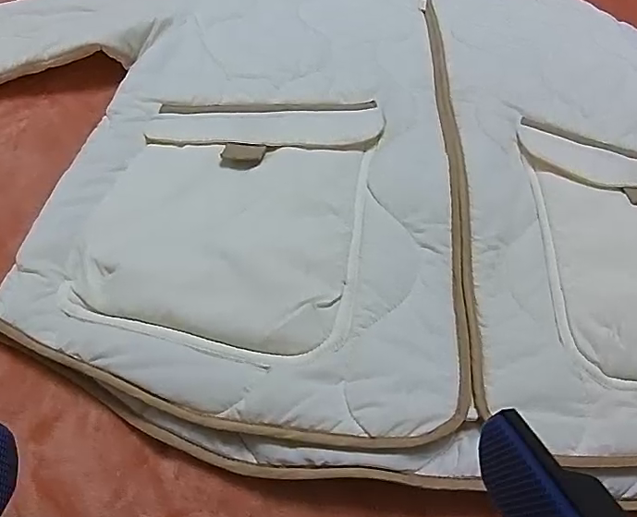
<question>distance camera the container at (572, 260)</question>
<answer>No container in this image</answer>
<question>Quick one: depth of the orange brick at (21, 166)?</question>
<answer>Not in the image</answer>
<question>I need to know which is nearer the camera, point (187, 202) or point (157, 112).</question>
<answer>Point (187, 202)</answer>
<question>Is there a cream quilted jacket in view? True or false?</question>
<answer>True</answer>
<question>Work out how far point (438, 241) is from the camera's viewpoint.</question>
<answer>~329mm</answer>
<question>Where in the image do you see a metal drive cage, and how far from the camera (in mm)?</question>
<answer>Metal drive cage not visible</answer>
